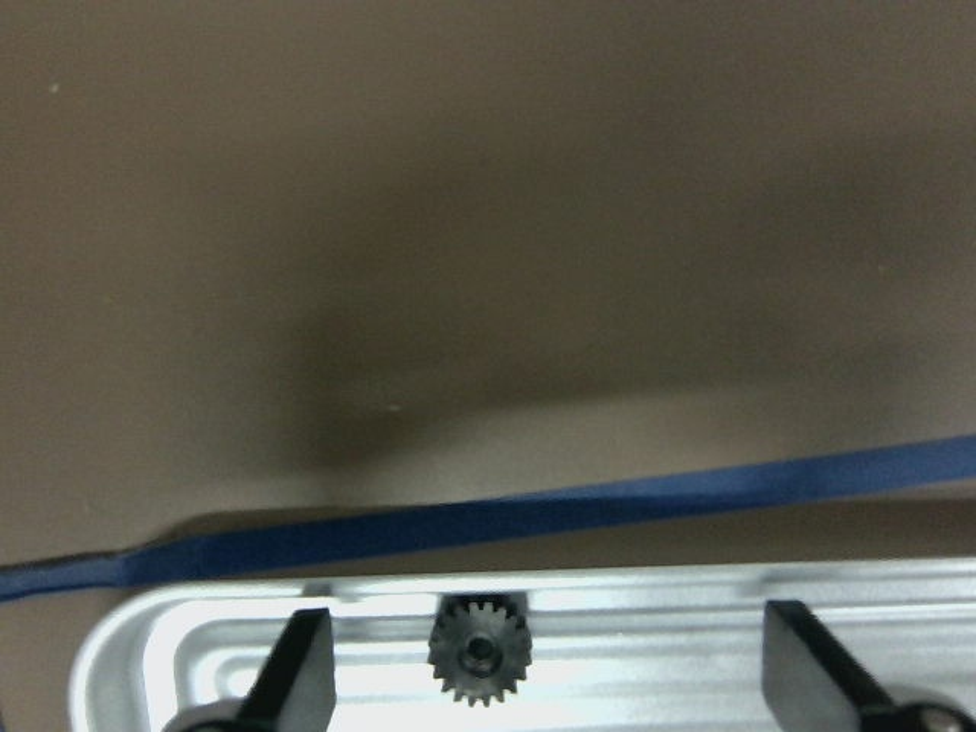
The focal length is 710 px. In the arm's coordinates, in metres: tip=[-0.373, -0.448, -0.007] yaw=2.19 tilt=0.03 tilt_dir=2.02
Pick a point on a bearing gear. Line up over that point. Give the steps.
Bearing gear: at (479, 639)
Where the gripper would land: (543, 621)
Offset right in the image ≈ -0.014 m
Offset up in the image ≈ 0.003 m
Image right, in the arm's axes = (cos(yaw), sin(yaw)) = (cos(2.19), sin(2.19)) = (-0.580, 0.814)
Image up, in the arm's axes = (-sin(yaw), cos(yaw)) = (-0.814, -0.580)
Move = offset right · image right + offset up · image up = -0.014 · (-0.580, 0.814) + 0.003 · (-0.814, -0.580) = (0.006, -0.013) m
Goal = tip + move = (-0.373, -0.448) + (0.006, -0.013) = (-0.367, -0.461) m
Length of the move = √(0.006² + (-0.013)²) = 0.014 m
Lined up to begin with (within 0.02 m)? 0.014 < 0.02, so yes
